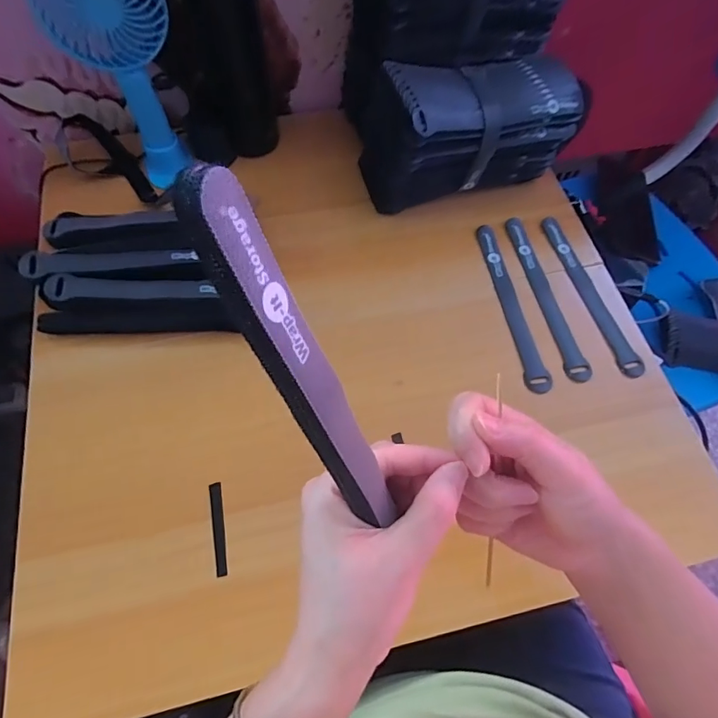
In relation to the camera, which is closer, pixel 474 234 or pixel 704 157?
pixel 474 234

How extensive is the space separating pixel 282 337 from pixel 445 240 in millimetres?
412

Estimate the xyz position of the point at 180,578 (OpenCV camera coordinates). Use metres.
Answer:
(-0.156, 0.192, 0.397)

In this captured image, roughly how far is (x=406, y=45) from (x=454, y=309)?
0.938 ft

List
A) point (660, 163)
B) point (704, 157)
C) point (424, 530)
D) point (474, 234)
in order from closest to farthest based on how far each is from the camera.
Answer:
point (424, 530) → point (474, 234) → point (660, 163) → point (704, 157)

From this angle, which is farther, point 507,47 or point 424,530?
point 507,47

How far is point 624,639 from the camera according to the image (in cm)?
26.9

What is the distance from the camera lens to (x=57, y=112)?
57.1 centimetres

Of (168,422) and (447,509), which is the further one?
(168,422)

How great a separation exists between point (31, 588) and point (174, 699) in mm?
143

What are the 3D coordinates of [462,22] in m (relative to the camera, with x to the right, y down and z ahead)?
(0.110, -0.358, 0.483)

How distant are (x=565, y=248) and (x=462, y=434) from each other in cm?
39.9

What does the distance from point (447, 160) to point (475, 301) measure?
155 millimetres

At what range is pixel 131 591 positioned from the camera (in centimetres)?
38.1

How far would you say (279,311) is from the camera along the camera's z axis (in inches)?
5.93

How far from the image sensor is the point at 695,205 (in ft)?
3.614

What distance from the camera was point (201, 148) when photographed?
1.857ft

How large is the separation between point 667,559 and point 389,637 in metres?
0.167

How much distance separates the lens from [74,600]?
0.362 meters

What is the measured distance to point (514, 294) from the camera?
49.2cm

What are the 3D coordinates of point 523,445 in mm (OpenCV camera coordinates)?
(78, 41, 214)

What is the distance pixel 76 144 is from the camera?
21.57 inches

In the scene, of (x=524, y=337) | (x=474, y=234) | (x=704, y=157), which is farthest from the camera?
(x=704, y=157)
